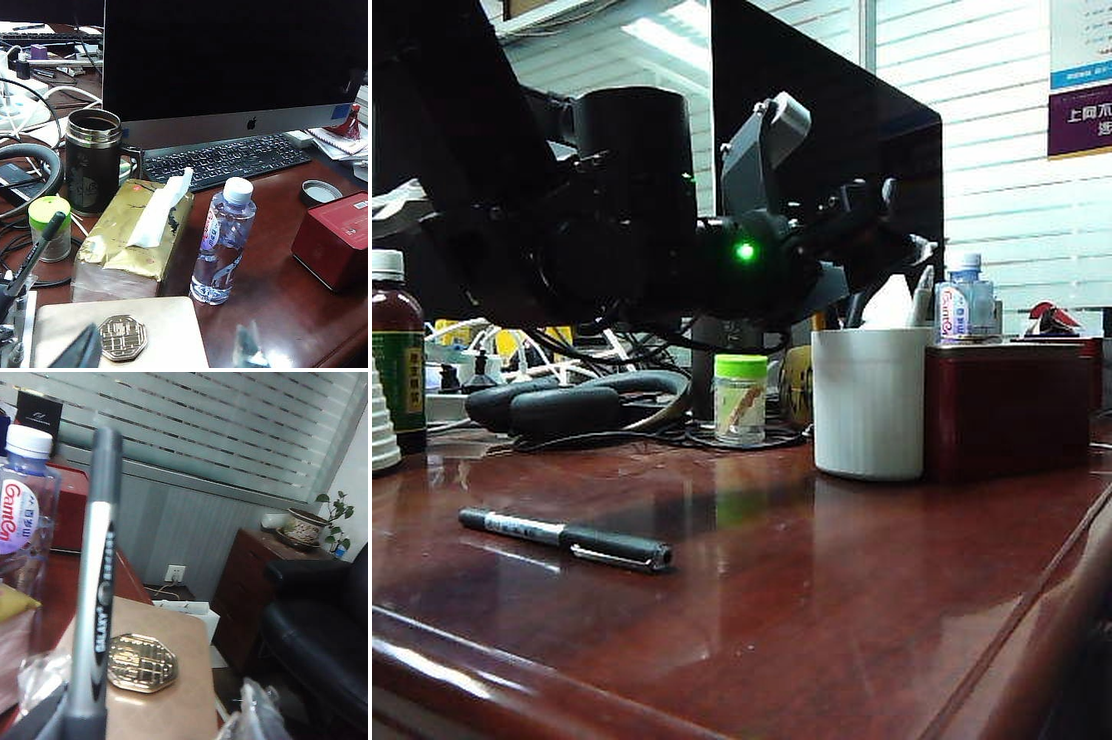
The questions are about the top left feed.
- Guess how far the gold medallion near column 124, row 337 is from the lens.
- The z-distance from the camera to the gold medallion near column 124, row 337 is 0.341 meters.
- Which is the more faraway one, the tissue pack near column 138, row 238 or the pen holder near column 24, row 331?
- Of the tissue pack near column 138, row 238 and the pen holder near column 24, row 331, the more remote from the camera is the tissue pack.
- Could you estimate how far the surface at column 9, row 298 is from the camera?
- The depth of the surface at column 9, row 298 is 0.317 meters.
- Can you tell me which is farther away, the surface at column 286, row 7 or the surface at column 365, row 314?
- Checking the surface at column 286, row 7 against the surface at column 365, row 314, the farther from the camera turns out to be the surface at column 286, row 7.
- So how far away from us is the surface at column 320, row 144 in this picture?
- The surface at column 320, row 144 has a depth from the camera of 0.980 meters.
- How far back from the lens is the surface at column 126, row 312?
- In this image, the depth of the surface at column 126, row 312 is roughly 0.369 meters.
